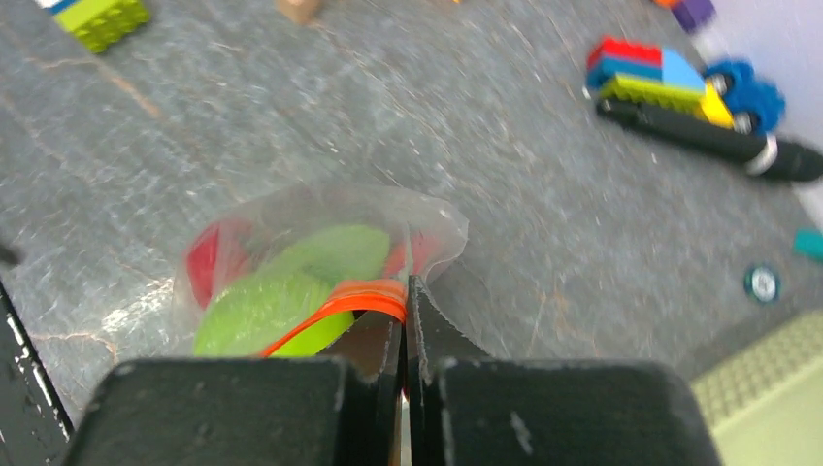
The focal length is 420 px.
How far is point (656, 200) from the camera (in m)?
0.426
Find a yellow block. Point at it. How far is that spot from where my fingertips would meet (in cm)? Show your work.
Where the fingertips would meet: pixel (404, 281), depth ≈ 15.0 cm
Yellow block: pixel (630, 87), depth ≈ 41.0 cm
Forward = object depth - fingertip depth = 41.0 - 15.0 = 26.0 cm
Right of the fingertips ≈ 21.9 cm
Down from the fingertips ≈ -16.1 cm
Distance = √(forward² + right² + down²) = √(26.0² + 21.9² + (-16.1)²) = 37.6 cm
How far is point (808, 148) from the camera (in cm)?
40.8
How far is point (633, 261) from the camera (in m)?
0.412
